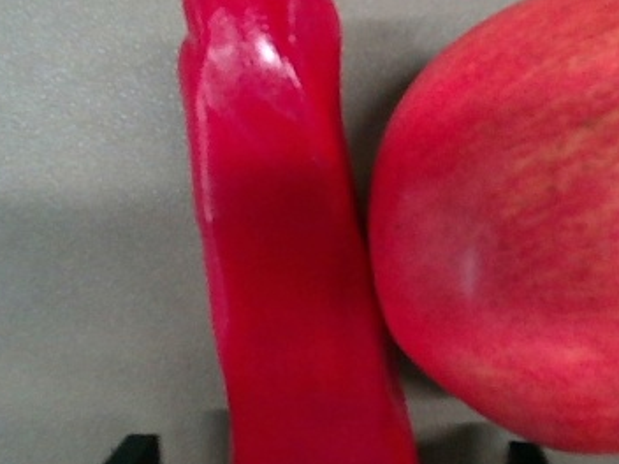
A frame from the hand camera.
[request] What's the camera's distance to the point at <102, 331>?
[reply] 6.5 inches
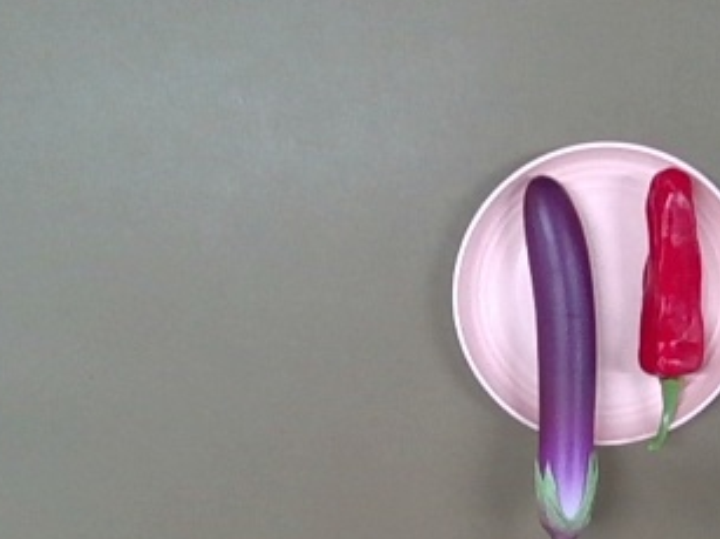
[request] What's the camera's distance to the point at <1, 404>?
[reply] 27.2 inches
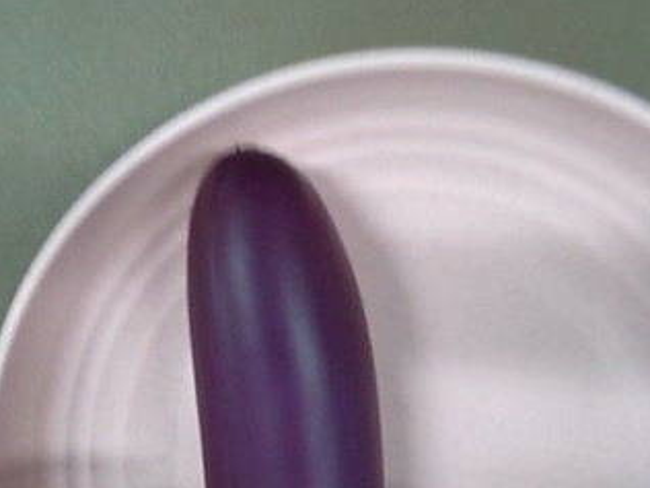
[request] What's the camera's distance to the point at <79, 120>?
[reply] 7.8 inches
